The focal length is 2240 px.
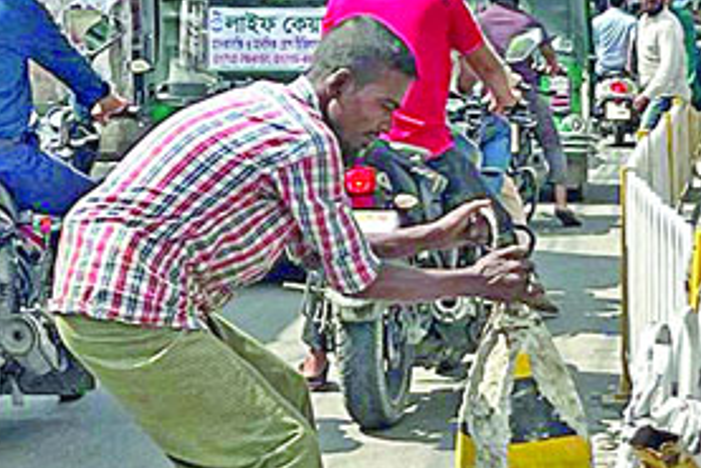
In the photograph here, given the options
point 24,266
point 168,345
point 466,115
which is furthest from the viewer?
point 466,115

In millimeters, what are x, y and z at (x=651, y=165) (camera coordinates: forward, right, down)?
(11399, 1533, -349)

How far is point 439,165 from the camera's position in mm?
9040

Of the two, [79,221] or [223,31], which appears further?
[223,31]

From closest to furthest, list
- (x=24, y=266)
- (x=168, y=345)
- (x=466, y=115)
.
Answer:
(x=168, y=345), (x=24, y=266), (x=466, y=115)

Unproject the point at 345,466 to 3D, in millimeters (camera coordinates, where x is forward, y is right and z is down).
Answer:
(8029, -19, 835)

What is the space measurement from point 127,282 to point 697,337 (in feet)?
4.54

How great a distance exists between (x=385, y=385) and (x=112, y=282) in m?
3.50

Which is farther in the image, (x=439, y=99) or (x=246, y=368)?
(x=439, y=99)

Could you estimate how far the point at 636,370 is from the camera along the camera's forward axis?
17.7 feet

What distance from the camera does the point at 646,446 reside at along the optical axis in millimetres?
4903

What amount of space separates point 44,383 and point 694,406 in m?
4.03

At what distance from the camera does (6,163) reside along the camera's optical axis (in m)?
8.26

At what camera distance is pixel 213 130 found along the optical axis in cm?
520

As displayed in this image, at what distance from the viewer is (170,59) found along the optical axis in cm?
1507

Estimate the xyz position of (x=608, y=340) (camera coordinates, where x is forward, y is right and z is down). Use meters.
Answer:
(10.79, 1.25, 0.51)

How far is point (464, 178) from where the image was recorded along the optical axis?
30.0ft

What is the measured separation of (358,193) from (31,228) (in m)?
1.22

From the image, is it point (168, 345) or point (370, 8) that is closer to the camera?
point (168, 345)

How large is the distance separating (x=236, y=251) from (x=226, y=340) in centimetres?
34

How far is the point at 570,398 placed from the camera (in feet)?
18.2

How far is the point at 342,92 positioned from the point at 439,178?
3.59 meters

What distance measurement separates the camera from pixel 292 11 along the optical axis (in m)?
14.7
